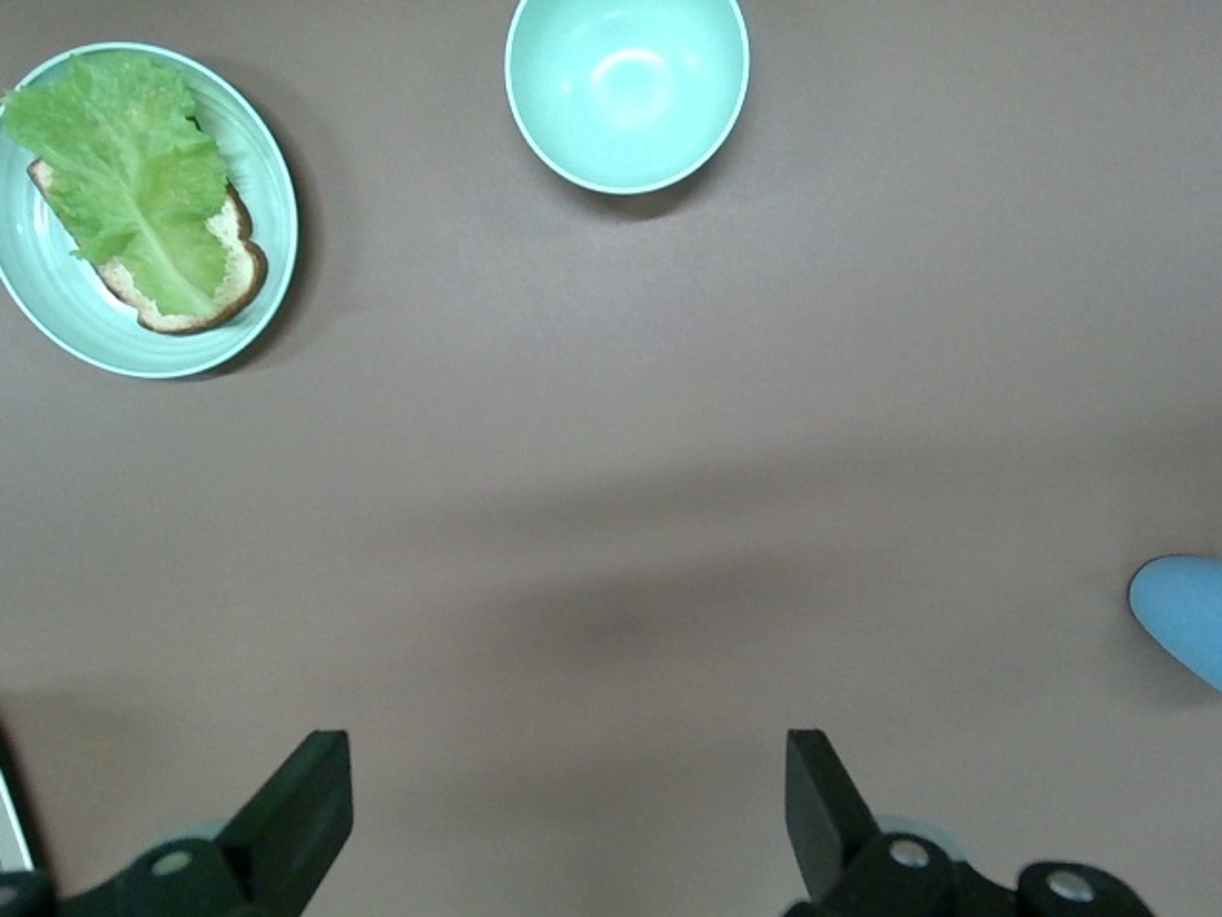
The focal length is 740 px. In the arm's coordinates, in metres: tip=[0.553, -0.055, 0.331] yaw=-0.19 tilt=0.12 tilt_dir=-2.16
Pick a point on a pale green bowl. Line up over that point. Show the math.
Pale green bowl: pixel (625, 90)
Spot straight below the gripper: (625, 459)
Gap right in the picture ≈ 0.004 m
Gap up in the picture ≈ 0.228 m
Picture right, in the arm's axes = (cos(yaw), sin(yaw)) = (cos(-0.19), sin(-0.19)) = (0.982, -0.189)
Picture up, in the arm's axes = (-sin(yaw), cos(yaw)) = (0.189, 0.982)
Move = gap right × picture right + gap up × picture up = 0.004 × (0.982, -0.189) + 0.228 × (0.189, 0.982) = (0.047, 0.223) m
New position = tip + move = (0.553, -0.055) + (0.047, 0.223) = (0.600, 0.168) m
Distance to move = √(0.047² + 0.223²) = 0.228 m
Lined up already (within 0.02 m)? 0.228 ≥ 0.02, so no
